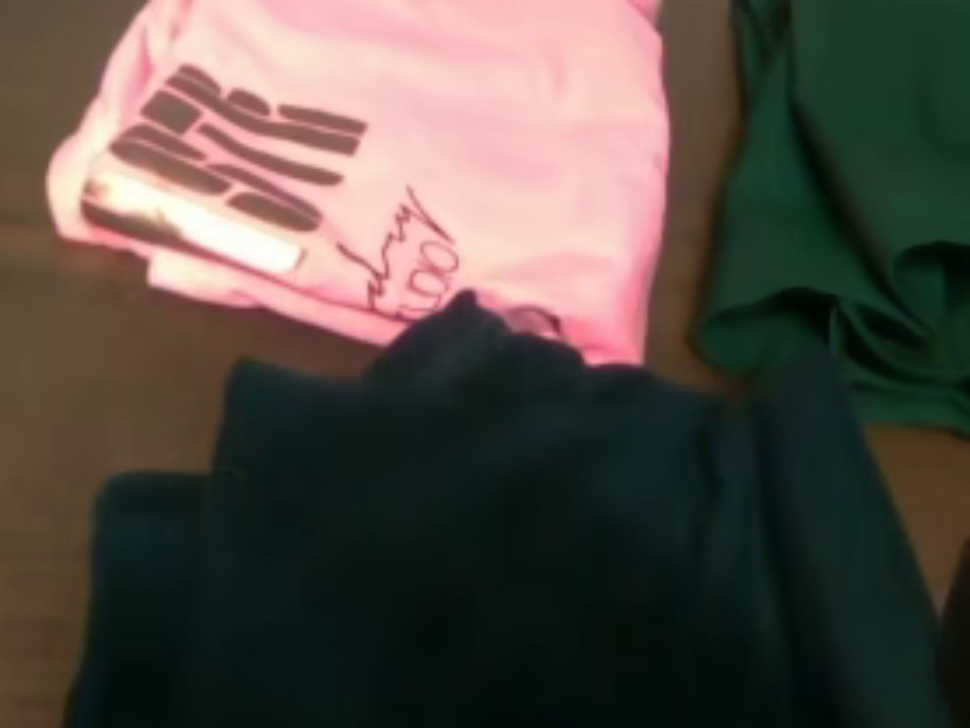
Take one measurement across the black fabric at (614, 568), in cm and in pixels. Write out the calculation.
True span ≈ 17.6 cm
Edge pixels: (96, 568), (915, 568)
Span in pixels = 915 - 96 = 819 px
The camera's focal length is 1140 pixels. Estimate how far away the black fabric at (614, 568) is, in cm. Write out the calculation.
Depth = focal length · true span / span in pixels = 1140 · 17.6 / 819 = 24.5 cm
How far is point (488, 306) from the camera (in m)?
0.307
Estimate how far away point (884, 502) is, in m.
0.253
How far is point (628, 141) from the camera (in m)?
0.372
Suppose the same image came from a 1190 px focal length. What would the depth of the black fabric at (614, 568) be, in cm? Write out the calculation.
Depth = focal length · true span / span in pixels = 1190 · 17.6 / 819 = 25.6 cm
